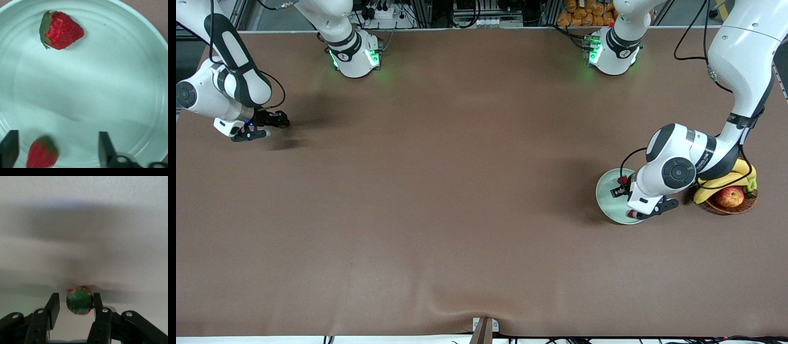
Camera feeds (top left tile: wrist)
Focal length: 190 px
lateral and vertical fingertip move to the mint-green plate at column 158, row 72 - 8 cm to the right and 6 cm up
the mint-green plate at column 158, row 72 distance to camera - 16 cm
